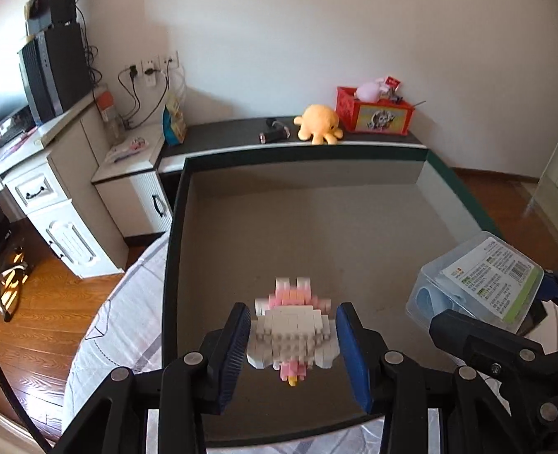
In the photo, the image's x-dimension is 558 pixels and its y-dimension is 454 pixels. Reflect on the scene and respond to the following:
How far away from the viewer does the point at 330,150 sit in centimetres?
25.5

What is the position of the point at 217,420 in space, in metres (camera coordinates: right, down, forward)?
(-0.043, 0.126, 0.129)

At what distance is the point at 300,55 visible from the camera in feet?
3.19

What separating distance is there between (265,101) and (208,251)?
110.2cm

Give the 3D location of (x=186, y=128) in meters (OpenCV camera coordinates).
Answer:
(-0.445, -0.476, 1.107)

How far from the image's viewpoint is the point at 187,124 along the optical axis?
1132 mm

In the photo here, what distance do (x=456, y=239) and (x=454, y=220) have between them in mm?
21

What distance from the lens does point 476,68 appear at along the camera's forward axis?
3.235ft

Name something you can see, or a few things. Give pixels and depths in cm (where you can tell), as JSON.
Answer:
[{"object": "striped sheet", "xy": [110, 332], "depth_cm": 16.9}, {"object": "white desk", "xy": [48, 178]}, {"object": "yellow plush octopus", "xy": [320, 123], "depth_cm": 94.4}, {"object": "red crate", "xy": [373, 110], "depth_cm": 100.1}, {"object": "large shallow tray", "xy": [174, 236], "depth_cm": 17.4}]

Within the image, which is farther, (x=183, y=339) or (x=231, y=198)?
(x=231, y=198)

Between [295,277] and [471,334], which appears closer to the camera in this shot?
[471,334]

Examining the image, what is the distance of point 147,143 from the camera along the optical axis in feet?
3.03

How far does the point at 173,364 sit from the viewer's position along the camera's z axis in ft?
0.23

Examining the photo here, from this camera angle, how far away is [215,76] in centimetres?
98.6

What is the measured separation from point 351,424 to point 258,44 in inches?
48.11

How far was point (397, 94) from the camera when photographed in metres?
1.15

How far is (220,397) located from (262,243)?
6.64 inches

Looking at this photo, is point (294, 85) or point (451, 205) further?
point (294, 85)
